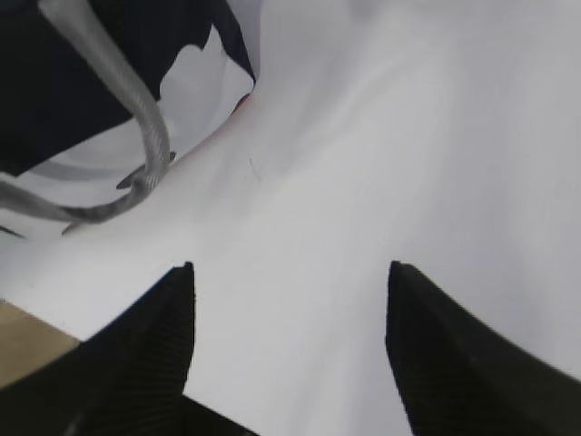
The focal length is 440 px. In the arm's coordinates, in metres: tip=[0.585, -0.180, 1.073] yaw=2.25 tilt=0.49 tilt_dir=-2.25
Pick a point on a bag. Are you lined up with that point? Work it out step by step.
Bag: at (83, 72)
Where the gripper would land: (317, 246)
Gap right in the image ≈ -0.118 m
Gap up in the image ≈ 0.100 m
Image right, in the arm's axes = (cos(yaw), sin(yaw)) = (cos(2.25), sin(2.25)) = (-0.628, 0.778)
Image up, in the arm's axes = (-sin(yaw), cos(yaw)) = (-0.778, -0.628)
Move = gap right × image right + gap up × image up = -0.118 × (-0.628, 0.778) + 0.100 × (-0.778, -0.628) = (-0.004, -0.155) m
Goal = tip + move = (0.585, -0.180) + (-0.004, -0.155) = (0.581, -0.335) m
Length of the move = √((-0.004)² + (-0.155)²) = 0.155 m
Lined up (within 0.02 m)? 0.155 ≥ 0.02, so no
